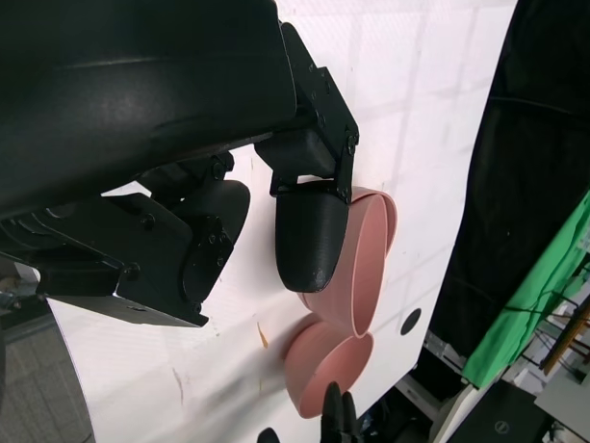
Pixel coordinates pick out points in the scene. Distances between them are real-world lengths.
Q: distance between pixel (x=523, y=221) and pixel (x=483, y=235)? 10.1 cm
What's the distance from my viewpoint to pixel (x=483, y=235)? 93.0 cm
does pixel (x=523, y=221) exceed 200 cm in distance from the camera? nope
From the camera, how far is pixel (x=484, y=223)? 91.6 cm
